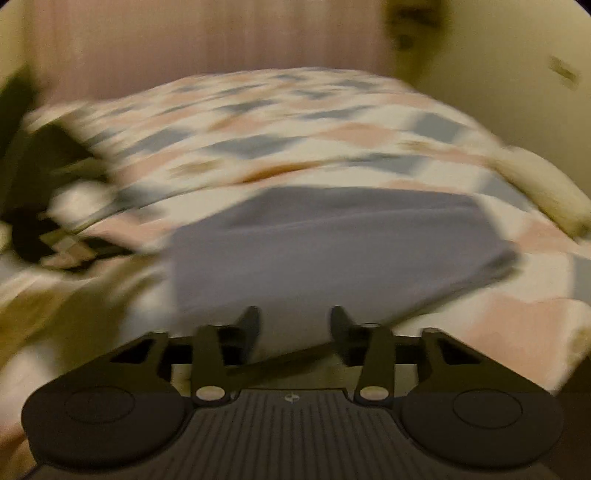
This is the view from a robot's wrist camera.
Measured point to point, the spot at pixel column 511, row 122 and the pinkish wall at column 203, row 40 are 199.5 cm apart.
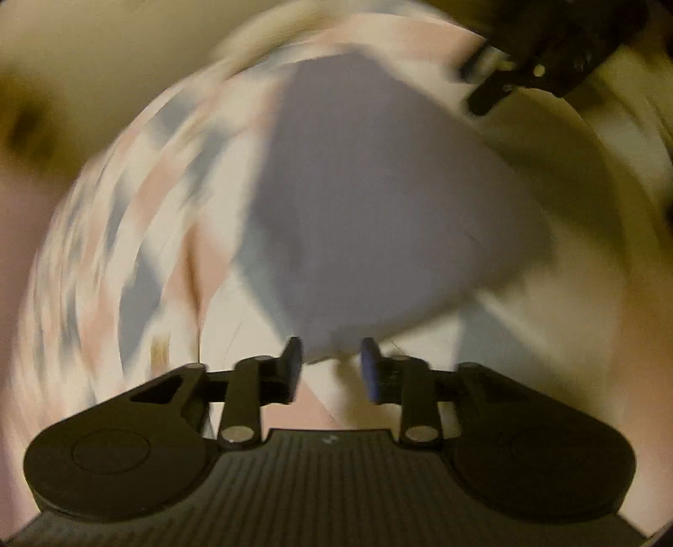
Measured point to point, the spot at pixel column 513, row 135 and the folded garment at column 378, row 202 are 13.1 cm apart.
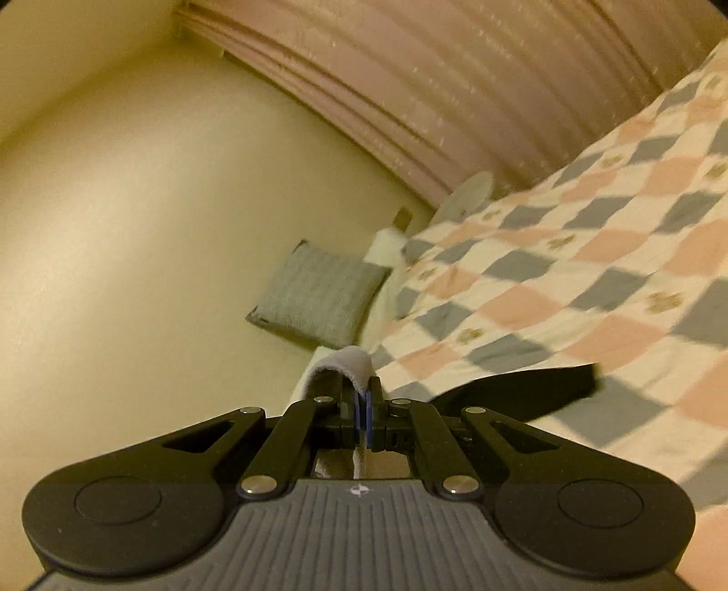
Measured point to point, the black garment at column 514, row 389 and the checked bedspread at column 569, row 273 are 31.7 cm apart.
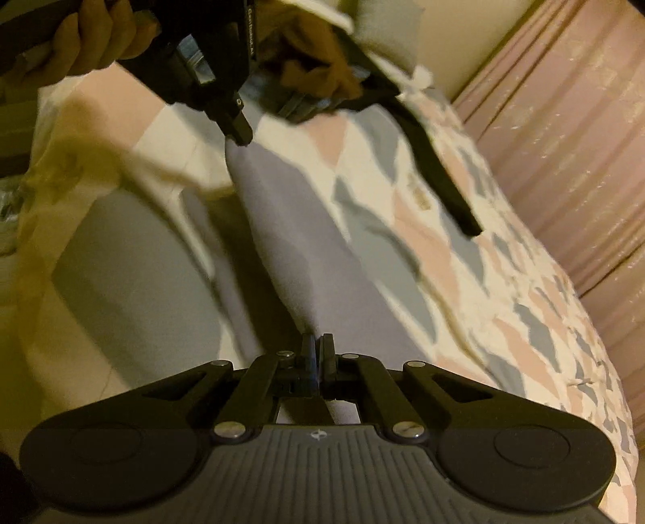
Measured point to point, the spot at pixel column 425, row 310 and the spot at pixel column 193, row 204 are 25.0 cm apart.
